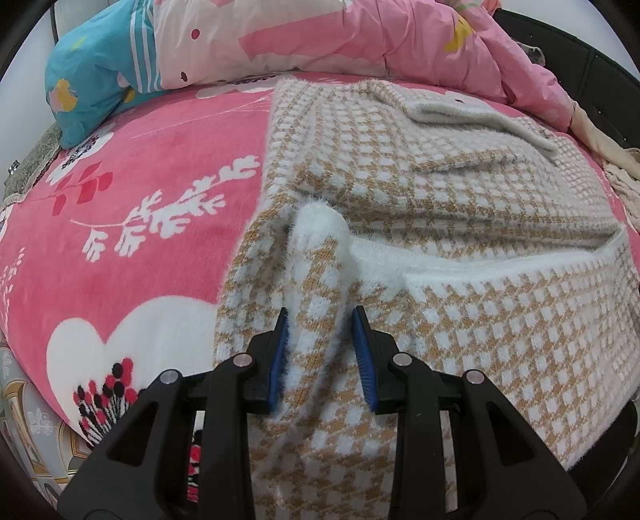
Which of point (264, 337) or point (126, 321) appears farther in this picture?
point (126, 321)

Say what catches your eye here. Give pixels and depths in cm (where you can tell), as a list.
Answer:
- fuzzy tan-and-white checked sweater (460, 192): 12.6 cm
- pink flowered blanket (132, 208): 17.0 cm
- bunched pink quilt (339, 36)
- blue pillow (92, 83)

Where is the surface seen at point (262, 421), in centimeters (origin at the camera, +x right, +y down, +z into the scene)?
(-2.2, 6.3, 7.6)

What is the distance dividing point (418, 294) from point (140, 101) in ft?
2.125

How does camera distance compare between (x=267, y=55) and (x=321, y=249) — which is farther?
(x=267, y=55)

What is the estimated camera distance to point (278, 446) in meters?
0.072

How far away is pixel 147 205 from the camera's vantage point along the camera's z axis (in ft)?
0.553

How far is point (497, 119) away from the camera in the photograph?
164 millimetres

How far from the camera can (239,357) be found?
0.074 m

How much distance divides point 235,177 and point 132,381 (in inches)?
6.42

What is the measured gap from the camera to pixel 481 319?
10.0cm

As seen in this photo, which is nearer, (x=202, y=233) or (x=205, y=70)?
(x=202, y=233)

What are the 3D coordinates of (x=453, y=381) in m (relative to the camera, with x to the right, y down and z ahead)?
(0.044, 0.042, 0.066)

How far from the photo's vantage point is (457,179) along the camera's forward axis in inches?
5.19

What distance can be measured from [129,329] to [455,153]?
0.773 ft

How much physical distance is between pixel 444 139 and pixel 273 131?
12.8 centimetres

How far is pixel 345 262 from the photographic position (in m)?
0.108

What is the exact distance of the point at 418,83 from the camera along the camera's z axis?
0.341 meters
